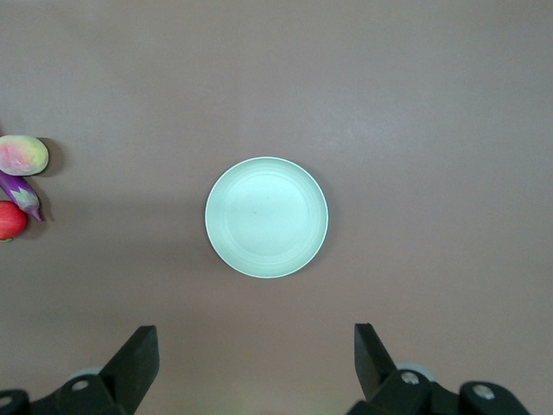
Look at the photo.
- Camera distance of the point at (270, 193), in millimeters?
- 620 millimeters
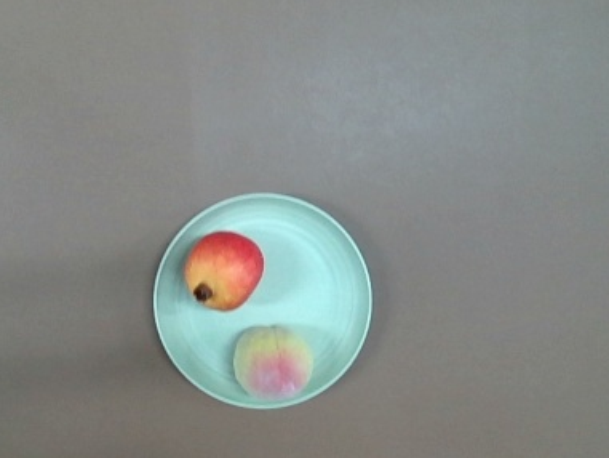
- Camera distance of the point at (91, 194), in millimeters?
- 634 millimeters
